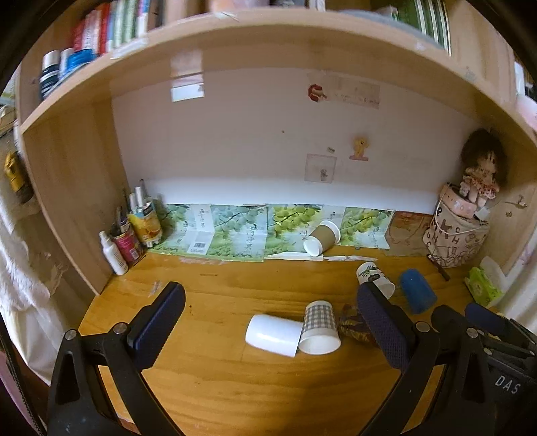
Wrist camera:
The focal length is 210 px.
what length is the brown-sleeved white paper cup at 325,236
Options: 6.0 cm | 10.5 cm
10.5 cm
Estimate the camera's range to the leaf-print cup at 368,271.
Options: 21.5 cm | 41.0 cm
41.0 cm
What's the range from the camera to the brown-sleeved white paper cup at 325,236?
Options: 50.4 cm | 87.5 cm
50.4 cm
